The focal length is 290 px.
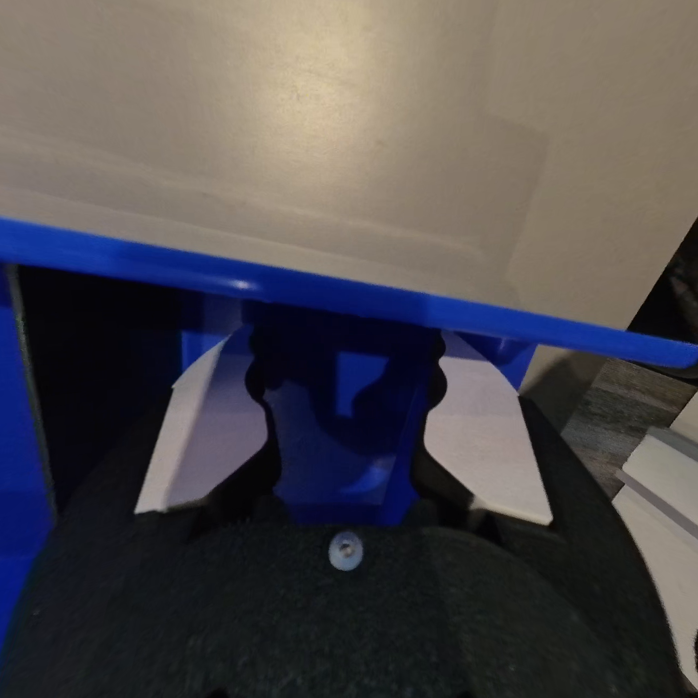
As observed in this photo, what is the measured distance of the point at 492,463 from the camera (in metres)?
0.068

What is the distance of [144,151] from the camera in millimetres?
112

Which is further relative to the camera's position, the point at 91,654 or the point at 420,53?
the point at 420,53

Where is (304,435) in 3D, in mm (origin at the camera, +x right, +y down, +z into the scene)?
(-25, 48, 163)

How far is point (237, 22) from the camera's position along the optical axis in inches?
4.06

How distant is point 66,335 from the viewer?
74mm

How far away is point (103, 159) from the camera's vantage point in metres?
0.111

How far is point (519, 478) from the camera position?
6.5 centimetres

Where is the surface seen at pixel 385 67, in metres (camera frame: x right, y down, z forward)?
(0.014, -0.109, 0.114)

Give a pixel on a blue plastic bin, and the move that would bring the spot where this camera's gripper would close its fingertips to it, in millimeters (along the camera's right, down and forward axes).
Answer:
(340,291), offset (-1, 1, -97)

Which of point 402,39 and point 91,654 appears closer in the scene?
point 91,654

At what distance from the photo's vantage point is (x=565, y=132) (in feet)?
0.429

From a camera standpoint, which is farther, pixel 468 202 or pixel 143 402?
pixel 468 202

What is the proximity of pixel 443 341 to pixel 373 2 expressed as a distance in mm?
127

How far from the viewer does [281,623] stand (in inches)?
1.63

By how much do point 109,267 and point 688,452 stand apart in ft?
6.202

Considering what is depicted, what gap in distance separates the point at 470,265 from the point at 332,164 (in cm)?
7.9

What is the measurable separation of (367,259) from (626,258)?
5.53 inches
